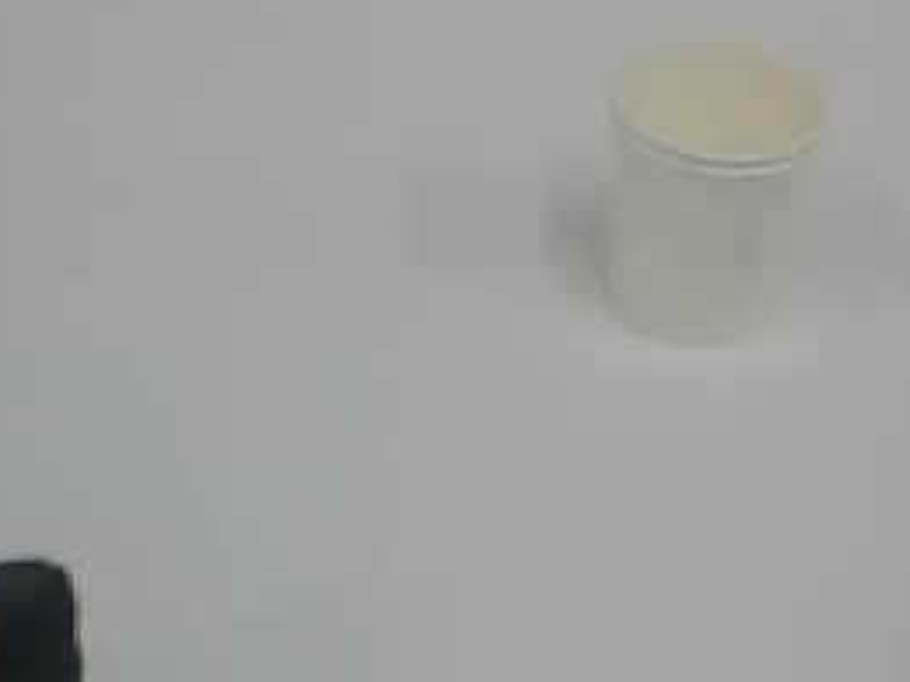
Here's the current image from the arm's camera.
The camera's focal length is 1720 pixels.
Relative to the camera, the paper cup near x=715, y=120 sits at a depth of 571 millimeters.
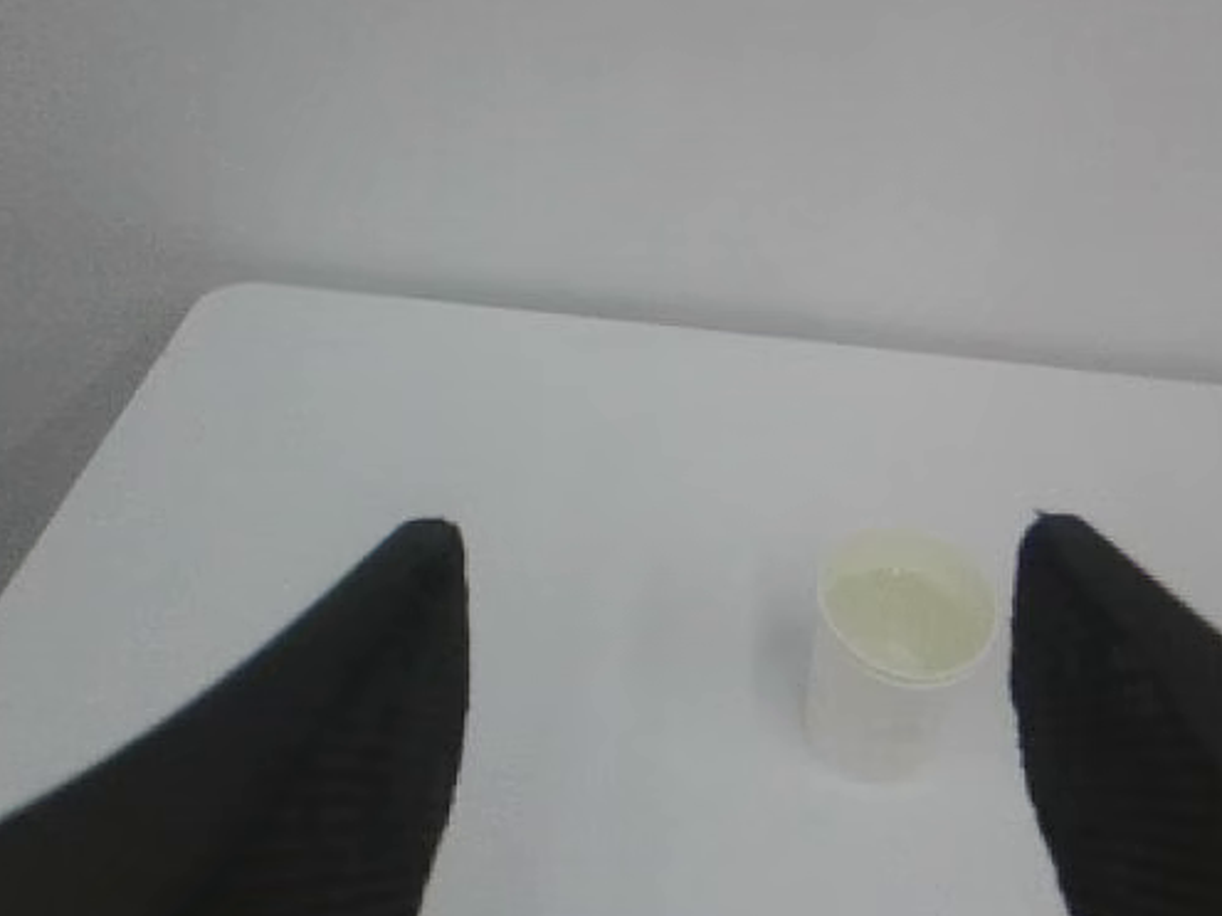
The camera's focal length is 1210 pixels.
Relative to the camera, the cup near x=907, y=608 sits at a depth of 494 millimeters.
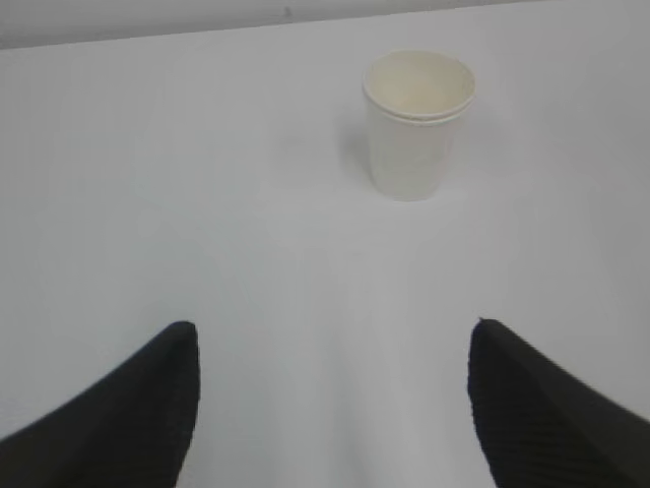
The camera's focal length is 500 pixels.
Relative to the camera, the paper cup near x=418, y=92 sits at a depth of 333 millimeters.
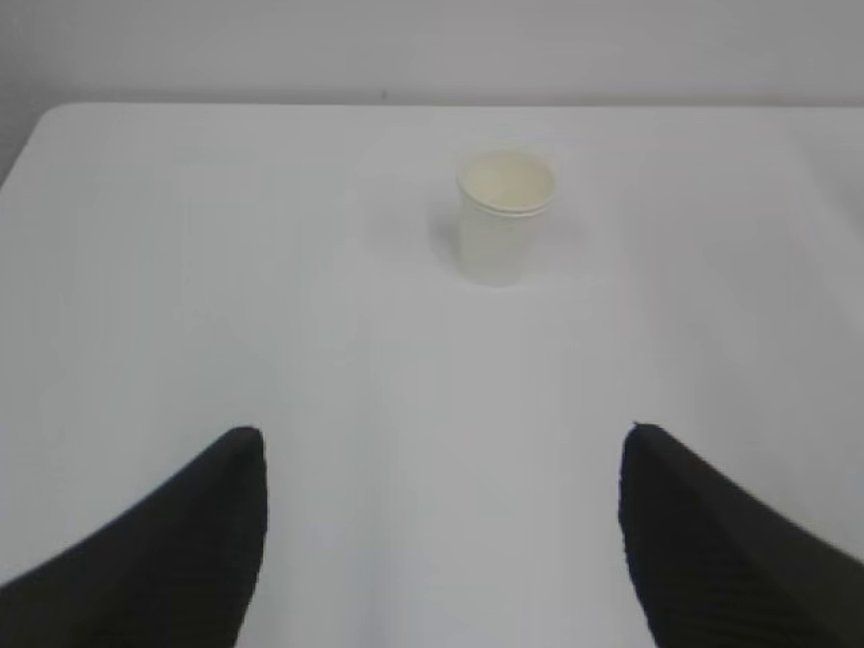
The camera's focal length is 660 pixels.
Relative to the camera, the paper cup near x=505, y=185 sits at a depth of 485 millimeters.
